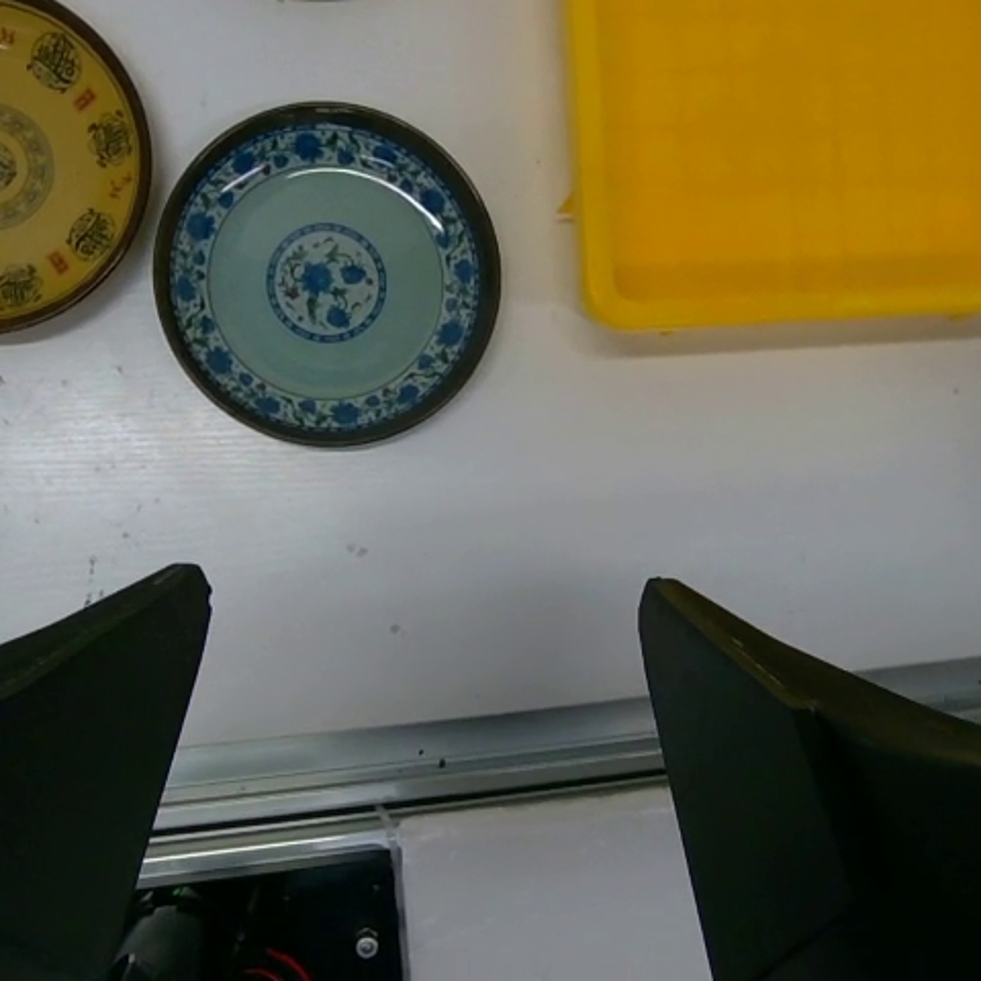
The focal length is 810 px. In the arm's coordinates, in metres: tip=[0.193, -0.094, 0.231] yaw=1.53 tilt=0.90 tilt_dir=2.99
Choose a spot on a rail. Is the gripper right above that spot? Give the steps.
Rail: at (471, 744)
Spot straight below the gripper: (374, 539)
Error right in the image ≈ 0.046 m
Error up in the image ≈ -0.098 m
Image right, in the arm's axes = (cos(yaw), sin(yaw)) = (cos(1.53), sin(1.53)) = (0.041, 0.999)
Image up, in the arm's axes = (-sin(yaw), cos(yaw)) = (-0.999, 0.041)
Move = error right · image right + error up · image up = 0.046 · (0.041, 0.999) + (-0.098) · (-0.999, 0.041) = (0.100, 0.042) m
New position = tip + move = (0.193, -0.094) + (0.100, 0.042) = (0.293, -0.052) m
Distance to move = √(0.100² + 0.042²) = 0.108 m
Lined up (within 0.02 m)? 0.108 ≥ 0.02, so no
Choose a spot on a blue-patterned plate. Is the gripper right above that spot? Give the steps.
Blue-patterned plate: at (325, 270)
Spot straight below the gripper: (374, 539)
Error right in the image ≈ -0.023 m
Error up in the image ≈ 0.122 m
Image right, in the arm's axes = (cos(yaw), sin(yaw)) = (cos(1.53), sin(1.53)) = (0.041, 0.999)
Image up, in the arm's axes = (-sin(yaw), cos(yaw)) = (-0.999, 0.041)
Move = error right · image right + error up · image up = -0.023 · (0.041, 0.999) + 0.122 · (-0.999, 0.041) = (-0.123, -0.018) m
New position = tip + move = (0.193, -0.094) + (-0.123, -0.018) = (0.070, -0.112) m
Distance to move = √((-0.123)² + (-0.018)²) = 0.124 m
Lined up (within 0.02 m)? 0.124 ≥ 0.02, so no
